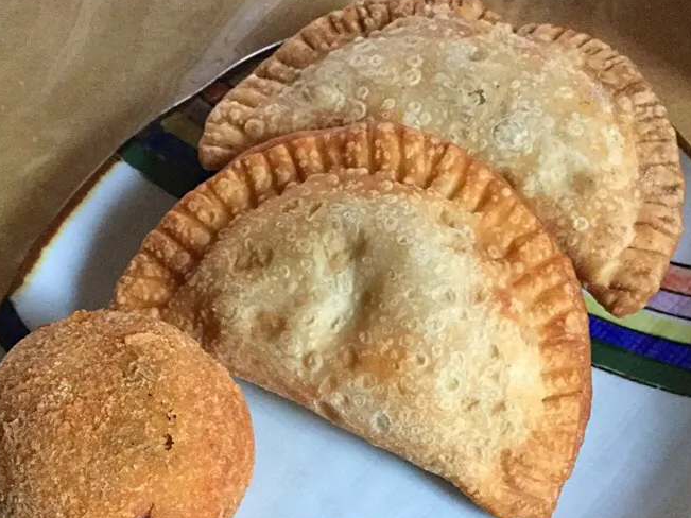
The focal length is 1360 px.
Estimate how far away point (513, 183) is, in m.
0.342
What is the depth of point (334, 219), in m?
0.328
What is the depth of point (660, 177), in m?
0.356
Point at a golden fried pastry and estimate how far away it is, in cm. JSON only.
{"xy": [493, 116], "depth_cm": 34.2}
